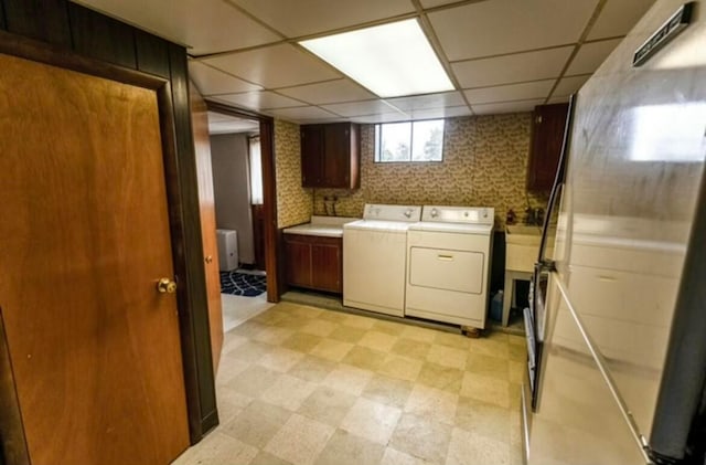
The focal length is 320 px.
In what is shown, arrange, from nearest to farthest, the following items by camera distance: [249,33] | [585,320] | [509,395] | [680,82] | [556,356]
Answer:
[680,82]
[585,320]
[556,356]
[249,33]
[509,395]

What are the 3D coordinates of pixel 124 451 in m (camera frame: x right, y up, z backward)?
(-1.05, -1.00, -1.47)

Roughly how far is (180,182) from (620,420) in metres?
1.83

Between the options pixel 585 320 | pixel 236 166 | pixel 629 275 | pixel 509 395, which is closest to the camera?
pixel 629 275

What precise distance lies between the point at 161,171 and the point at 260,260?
12.2 feet

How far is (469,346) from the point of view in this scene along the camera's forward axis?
9.54ft

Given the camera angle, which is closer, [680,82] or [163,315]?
[680,82]

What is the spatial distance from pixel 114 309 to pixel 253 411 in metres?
1.16

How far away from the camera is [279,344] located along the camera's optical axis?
2.94 meters

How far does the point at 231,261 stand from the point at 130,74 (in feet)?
13.2

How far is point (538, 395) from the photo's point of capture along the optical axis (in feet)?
4.27

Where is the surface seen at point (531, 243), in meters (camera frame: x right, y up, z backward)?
(1.63, -0.10, -2.95)

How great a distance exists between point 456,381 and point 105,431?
83.5 inches

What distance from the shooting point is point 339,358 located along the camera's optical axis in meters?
2.71

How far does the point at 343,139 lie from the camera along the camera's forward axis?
387cm

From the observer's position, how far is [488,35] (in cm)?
149

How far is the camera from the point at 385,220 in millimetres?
3891

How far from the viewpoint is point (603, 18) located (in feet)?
4.38

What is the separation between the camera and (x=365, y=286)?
11.6ft

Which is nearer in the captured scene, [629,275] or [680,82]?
[680,82]

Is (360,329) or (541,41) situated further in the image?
(360,329)

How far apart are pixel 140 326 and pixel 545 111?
3.49 metres

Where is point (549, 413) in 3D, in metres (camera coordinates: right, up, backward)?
(0.65, -0.60, -1.06)
